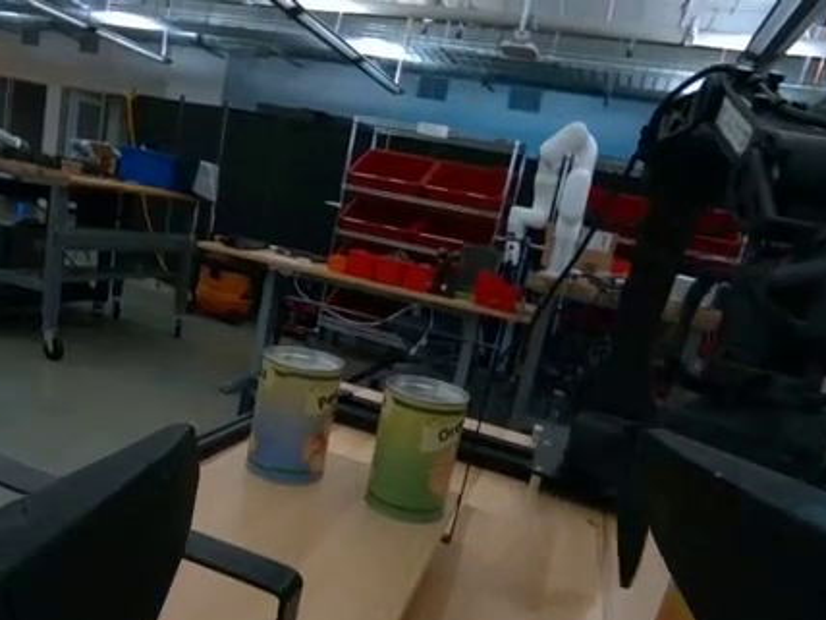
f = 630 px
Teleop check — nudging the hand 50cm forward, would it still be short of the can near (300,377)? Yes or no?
no

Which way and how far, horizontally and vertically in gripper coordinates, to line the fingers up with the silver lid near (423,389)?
2.7cm right and 13.7cm down

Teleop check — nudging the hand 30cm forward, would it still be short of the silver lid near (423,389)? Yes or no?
yes

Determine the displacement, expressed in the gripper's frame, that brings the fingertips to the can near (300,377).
7.0cm left, 12.9cm down and 35.7cm forward

